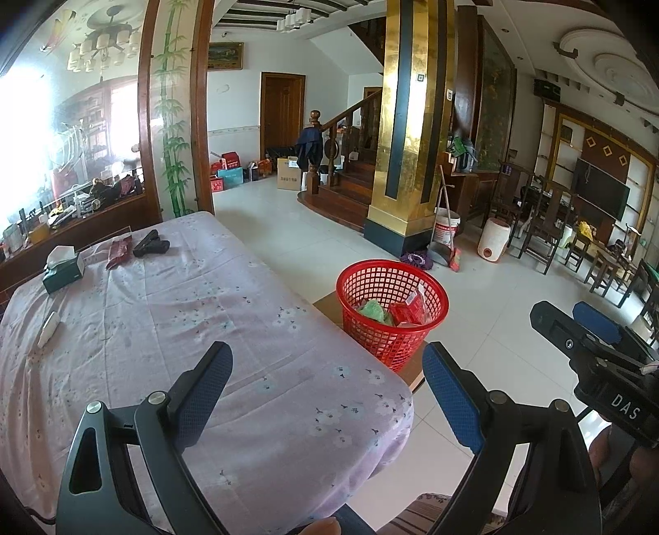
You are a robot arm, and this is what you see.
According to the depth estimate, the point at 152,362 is 1.0 feet from the camera.
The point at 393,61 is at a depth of 4.6 feet.
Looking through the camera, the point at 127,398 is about 0.8 feet away.
